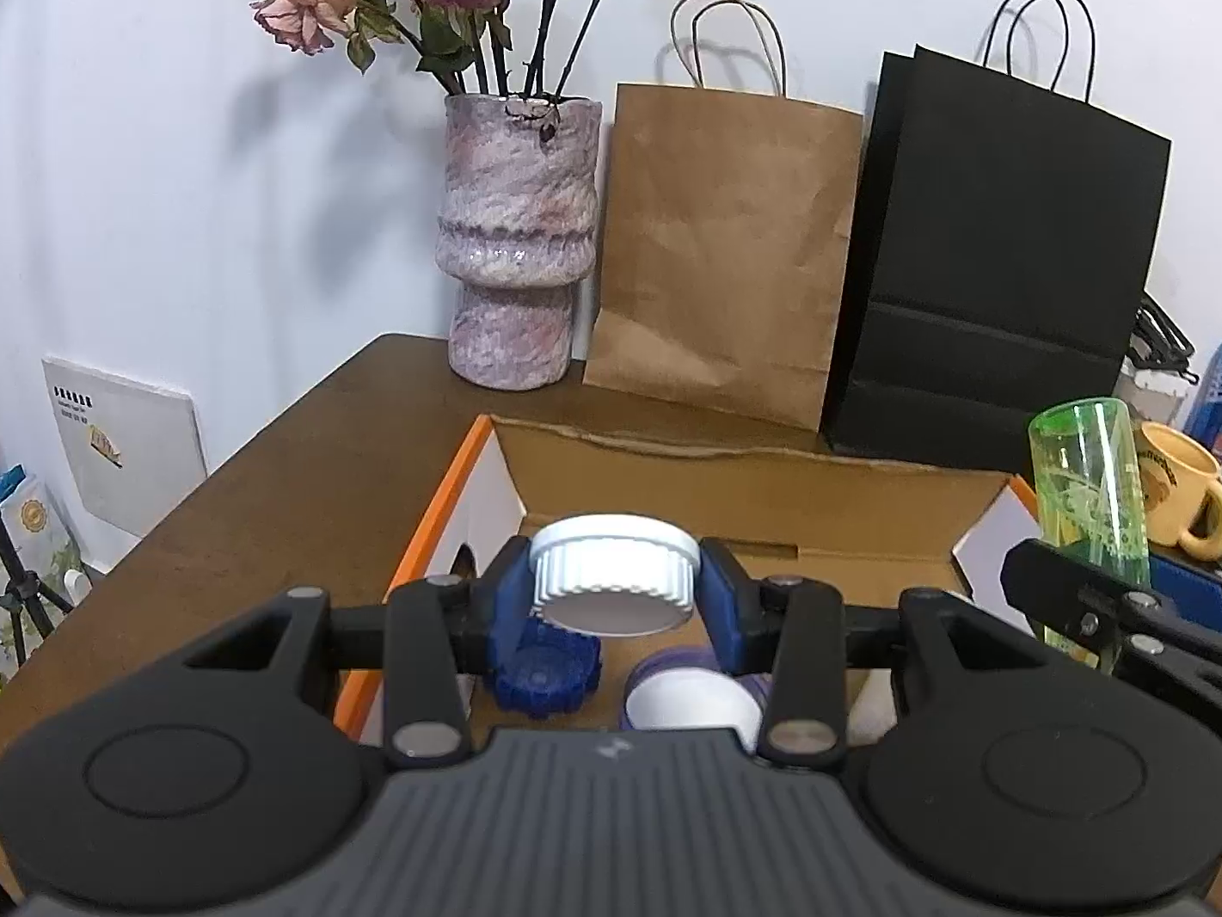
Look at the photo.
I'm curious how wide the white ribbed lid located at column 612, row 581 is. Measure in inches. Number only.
1.4
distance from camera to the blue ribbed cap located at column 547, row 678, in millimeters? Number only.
259
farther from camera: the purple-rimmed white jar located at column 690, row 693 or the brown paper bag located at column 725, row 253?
brown paper bag
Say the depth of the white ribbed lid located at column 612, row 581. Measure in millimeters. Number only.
129
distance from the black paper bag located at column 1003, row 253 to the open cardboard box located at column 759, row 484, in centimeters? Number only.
28.2
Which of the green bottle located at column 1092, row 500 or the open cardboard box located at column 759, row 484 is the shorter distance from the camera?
green bottle
